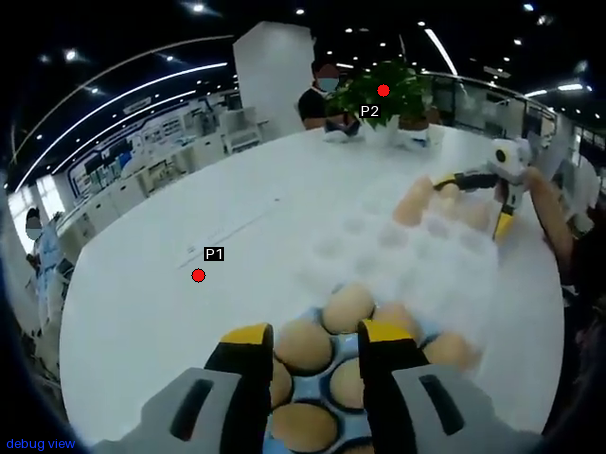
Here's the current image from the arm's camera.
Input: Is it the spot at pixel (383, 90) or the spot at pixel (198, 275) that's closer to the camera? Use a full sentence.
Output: Weighing the spot at pixel (383, 90) against the spot at pixel (198, 275) for camera distance, the nearer is the spot at pixel (198, 275).
